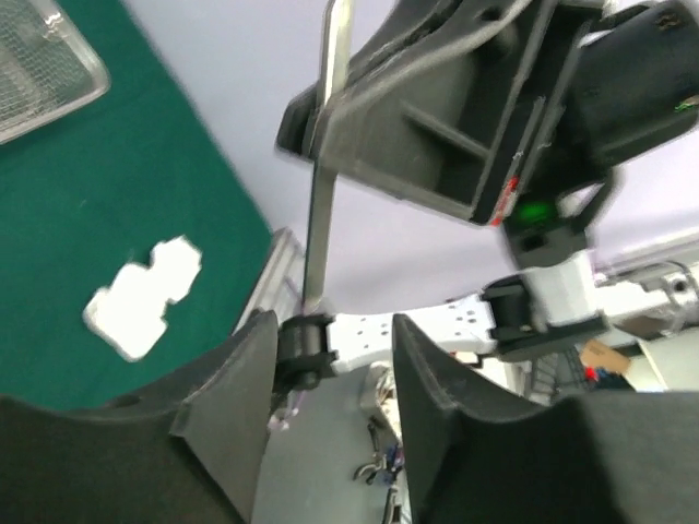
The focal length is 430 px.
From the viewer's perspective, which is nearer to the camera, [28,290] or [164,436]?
[164,436]

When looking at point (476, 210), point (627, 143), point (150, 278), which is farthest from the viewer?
point (150, 278)

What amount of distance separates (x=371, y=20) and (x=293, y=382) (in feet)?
1.63

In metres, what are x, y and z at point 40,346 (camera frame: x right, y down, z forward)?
(-0.271, 0.069, 0.367)

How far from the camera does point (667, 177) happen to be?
0.63m

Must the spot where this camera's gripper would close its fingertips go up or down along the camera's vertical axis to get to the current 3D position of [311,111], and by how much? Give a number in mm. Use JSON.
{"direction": "up", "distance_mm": 59}

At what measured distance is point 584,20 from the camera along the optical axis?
15.4cm

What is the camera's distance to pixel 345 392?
0.82 metres

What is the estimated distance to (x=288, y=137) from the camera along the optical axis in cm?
10.8

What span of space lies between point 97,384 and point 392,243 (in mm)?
530

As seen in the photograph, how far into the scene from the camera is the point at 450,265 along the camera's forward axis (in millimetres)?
811

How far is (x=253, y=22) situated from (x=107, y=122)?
25.7cm

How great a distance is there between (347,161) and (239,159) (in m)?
0.68

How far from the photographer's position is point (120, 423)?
5.1 cm

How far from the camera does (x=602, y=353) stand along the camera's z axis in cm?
239.3

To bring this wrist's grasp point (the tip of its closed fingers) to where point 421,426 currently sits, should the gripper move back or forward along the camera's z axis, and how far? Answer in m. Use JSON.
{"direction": "back", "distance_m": 0.062}

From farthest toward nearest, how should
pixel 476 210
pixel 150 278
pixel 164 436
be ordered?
pixel 150 278
pixel 476 210
pixel 164 436

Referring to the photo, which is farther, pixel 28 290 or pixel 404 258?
pixel 404 258

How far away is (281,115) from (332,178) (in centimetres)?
62.6

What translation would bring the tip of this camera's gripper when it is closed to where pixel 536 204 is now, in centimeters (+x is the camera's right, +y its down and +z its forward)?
(12.1, -5.8, 11.7)

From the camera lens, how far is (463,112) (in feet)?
0.51

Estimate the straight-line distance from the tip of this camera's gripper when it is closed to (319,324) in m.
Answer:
0.39

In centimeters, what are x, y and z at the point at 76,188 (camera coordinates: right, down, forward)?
(-28.9, -8.3, 44.4)

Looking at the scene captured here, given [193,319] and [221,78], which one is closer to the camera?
[193,319]

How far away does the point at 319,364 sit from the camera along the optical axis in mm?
508

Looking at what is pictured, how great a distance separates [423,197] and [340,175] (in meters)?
0.04

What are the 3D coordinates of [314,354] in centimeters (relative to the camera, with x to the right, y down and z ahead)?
(-4.7, 10.4, 51.2)
